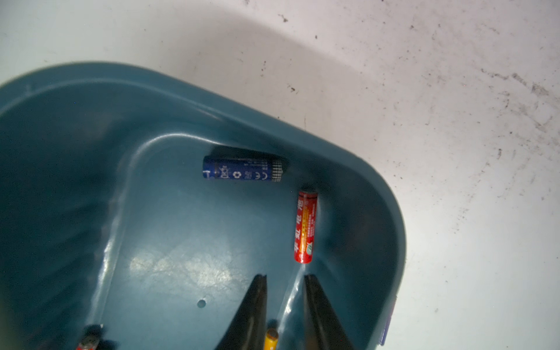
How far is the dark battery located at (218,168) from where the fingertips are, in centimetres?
Estimated at 7.0 cm.
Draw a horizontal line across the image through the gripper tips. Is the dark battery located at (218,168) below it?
No.
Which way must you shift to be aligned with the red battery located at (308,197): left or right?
Pretty sure it's right.
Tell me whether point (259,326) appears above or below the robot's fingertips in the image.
In the image, point (259,326) is below the robot's fingertips.
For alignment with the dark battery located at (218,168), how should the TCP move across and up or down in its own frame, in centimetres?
Shift 3.9 cm left and 3.7 cm up.
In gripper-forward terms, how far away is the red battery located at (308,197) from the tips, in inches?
Approx. 2.1 in.
